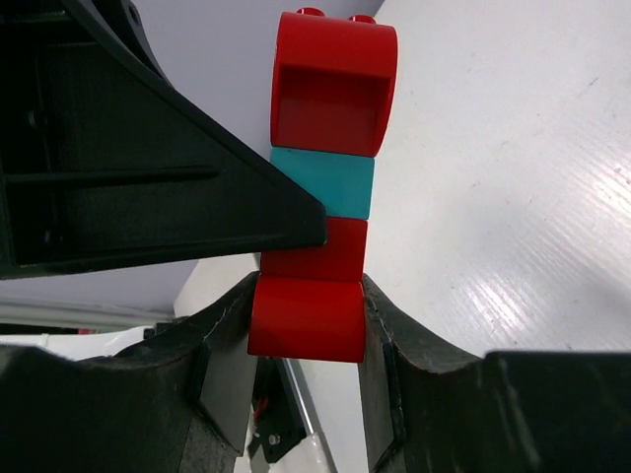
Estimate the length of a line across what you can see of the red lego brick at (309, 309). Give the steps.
Real size ≈ 2.3 cm
Edges: (305, 358), (312, 279)
Size in pixels = √((312 - 305)² + (358 - 279)²) = 79 px
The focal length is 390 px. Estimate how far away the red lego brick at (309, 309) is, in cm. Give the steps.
Distance from the camera = focal length × real size / size in pixels = 390 × 2.3 / 79 = 11.4 cm
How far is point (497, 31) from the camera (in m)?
0.34
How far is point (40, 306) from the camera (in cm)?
60.5
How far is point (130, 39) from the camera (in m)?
0.14
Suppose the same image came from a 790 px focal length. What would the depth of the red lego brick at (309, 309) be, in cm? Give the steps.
Distance from the camera = focal length × real size / size in pixels = 790 × 2.3 / 79 = 23.0 cm
